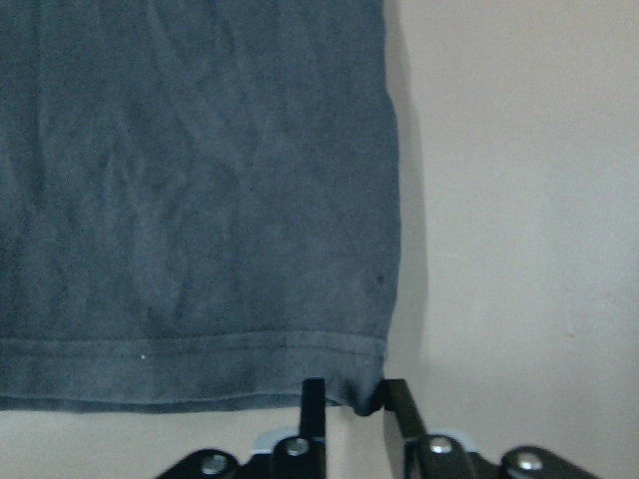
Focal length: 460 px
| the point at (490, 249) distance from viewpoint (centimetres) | 16.8 |
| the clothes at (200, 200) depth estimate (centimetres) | 16.9 |
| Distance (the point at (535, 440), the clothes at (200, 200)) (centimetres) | 14.6 |
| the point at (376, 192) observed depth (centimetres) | 16.5 |
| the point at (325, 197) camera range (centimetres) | 16.7 |
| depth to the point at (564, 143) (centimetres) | 17.3 |
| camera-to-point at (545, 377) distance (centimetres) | 16.2 |
